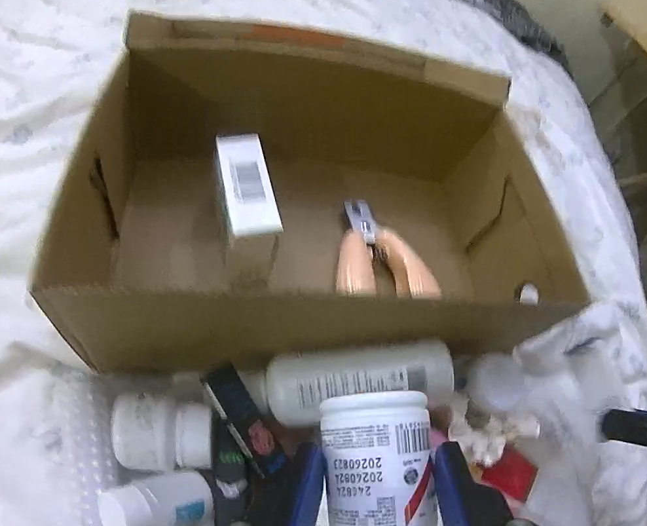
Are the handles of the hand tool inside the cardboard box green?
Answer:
No, they are peach-orange.
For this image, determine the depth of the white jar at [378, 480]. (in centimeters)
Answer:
About 10.2 centimeters.
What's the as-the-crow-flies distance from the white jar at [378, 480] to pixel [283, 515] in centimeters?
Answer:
Somewhere around 3.7 centimeters.
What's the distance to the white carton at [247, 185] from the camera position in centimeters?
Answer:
Depth: 23.0 centimeters.
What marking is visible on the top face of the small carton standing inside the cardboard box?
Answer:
A barcode
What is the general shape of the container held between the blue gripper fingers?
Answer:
Cylindrical
